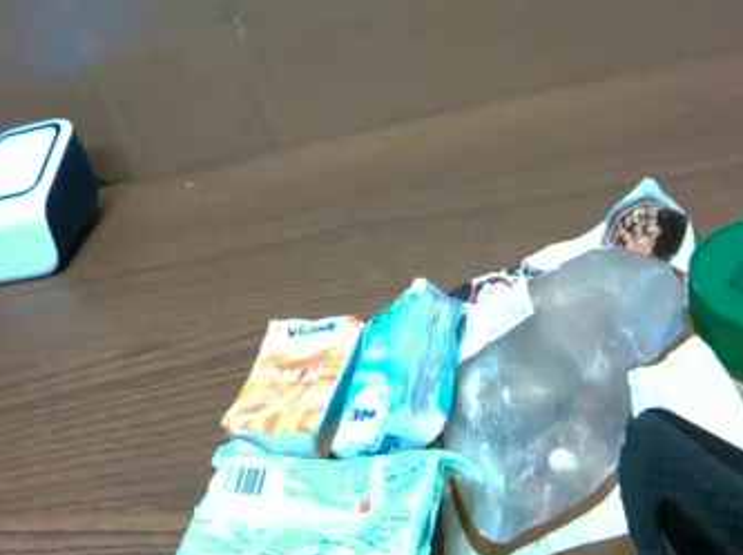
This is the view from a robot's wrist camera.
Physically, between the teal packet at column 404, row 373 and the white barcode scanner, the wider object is the white barcode scanner.
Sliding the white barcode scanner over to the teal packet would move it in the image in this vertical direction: down.
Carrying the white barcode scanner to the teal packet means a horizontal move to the right in the frame.
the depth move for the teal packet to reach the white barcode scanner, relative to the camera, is farther
